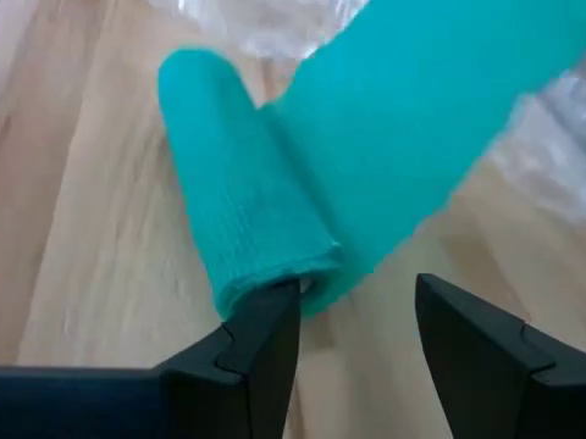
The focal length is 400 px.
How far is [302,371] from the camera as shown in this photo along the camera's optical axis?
124 mm

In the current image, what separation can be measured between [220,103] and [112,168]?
0.050 meters

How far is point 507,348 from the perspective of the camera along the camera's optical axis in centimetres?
6.2

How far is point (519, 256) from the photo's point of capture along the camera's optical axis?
0.627 feet

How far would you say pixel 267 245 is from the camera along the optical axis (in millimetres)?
107

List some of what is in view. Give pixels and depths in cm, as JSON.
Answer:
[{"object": "bandage roll", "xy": [244, 214], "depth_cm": 11.3}]

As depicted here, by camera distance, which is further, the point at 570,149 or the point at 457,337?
the point at 570,149

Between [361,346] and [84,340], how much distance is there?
86 mm

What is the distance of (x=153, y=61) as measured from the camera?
0.678 feet

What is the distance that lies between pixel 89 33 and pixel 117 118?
68mm

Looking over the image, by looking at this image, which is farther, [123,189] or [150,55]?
[150,55]

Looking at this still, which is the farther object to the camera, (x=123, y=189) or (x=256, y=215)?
(x=123, y=189)

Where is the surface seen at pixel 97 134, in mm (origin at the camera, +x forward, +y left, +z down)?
(164, 79, -34)

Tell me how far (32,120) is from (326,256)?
132 millimetres

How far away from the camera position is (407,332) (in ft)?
0.473

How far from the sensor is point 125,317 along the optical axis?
0.121m

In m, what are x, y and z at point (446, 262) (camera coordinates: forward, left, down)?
(0.173, -0.069, 0.019)

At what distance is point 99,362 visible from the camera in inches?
4.36
